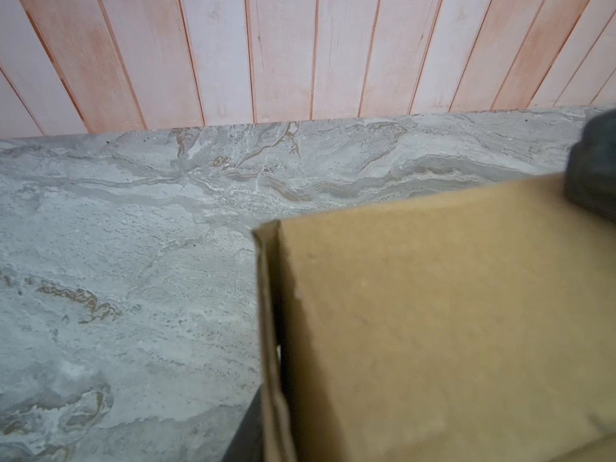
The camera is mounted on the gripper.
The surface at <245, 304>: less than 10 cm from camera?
no

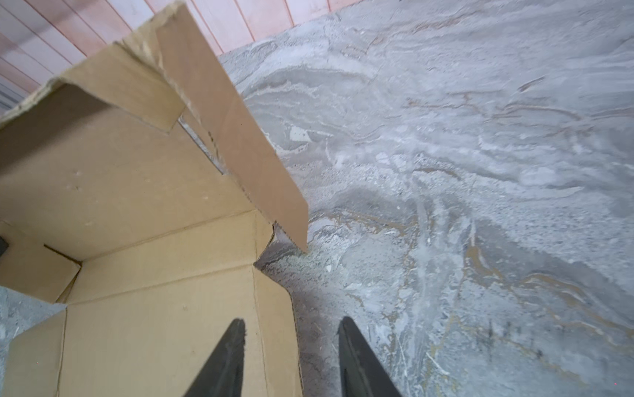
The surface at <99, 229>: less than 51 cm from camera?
yes

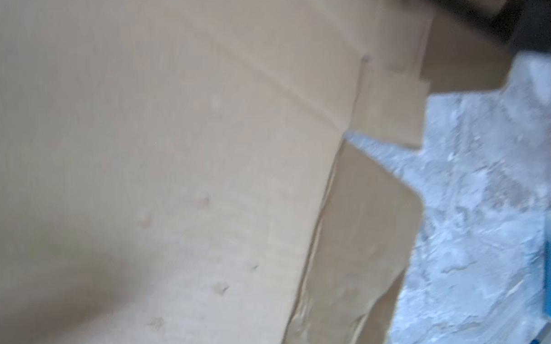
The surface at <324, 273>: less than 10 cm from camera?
no

